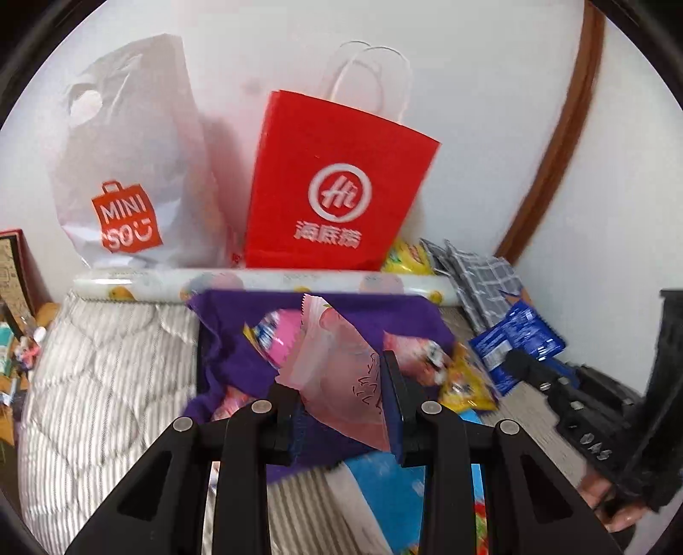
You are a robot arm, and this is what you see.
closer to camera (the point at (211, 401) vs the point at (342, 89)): The point at (211, 401)
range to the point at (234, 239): 40.0 centimeters
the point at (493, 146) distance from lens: 46.1 centimeters
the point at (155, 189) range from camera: 21.4 centimeters
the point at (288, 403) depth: 8.1 centimeters
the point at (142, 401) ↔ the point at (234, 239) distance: 29.0 centimeters
